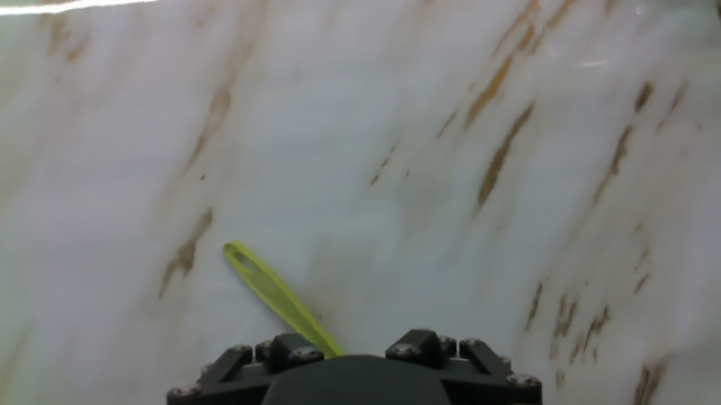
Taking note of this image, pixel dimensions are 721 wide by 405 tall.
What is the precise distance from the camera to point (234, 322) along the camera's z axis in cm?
27.9

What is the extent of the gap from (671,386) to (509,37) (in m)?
0.219

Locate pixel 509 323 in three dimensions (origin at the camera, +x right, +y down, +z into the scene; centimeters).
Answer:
(8.2, 7.0, 28.6)

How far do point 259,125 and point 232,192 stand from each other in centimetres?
4.1

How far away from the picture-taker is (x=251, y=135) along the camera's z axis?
0.943 feet

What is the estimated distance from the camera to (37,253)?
27.7 centimetres

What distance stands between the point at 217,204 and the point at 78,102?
0.095 m

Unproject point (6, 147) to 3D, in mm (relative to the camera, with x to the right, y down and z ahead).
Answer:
(-196, -27, 280)

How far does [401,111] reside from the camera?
0.293 metres

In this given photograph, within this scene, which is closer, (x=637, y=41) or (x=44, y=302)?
(x=44, y=302)

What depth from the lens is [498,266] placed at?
0.945 ft

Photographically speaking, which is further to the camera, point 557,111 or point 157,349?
point 557,111

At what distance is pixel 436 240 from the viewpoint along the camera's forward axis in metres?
0.288

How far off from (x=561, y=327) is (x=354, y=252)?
0.406 feet

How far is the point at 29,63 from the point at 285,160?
5.96 inches

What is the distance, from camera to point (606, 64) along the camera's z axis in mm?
301

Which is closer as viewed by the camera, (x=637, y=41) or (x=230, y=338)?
(x=230, y=338)

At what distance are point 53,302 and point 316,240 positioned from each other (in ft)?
0.473

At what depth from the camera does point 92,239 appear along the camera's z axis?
279 millimetres

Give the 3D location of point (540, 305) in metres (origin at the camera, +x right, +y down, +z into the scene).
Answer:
(0.099, 0.061, 0.287)

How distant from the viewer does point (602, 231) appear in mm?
292
